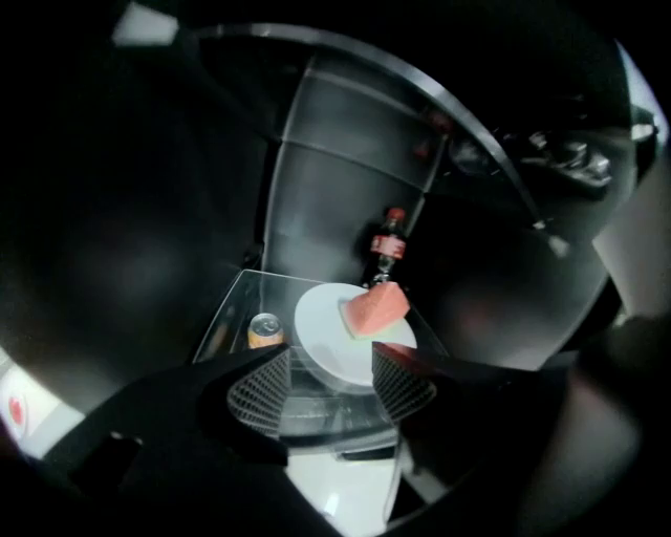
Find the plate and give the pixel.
[325, 341]
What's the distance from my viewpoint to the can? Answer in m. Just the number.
0.245
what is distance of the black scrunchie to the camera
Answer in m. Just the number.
not in frame
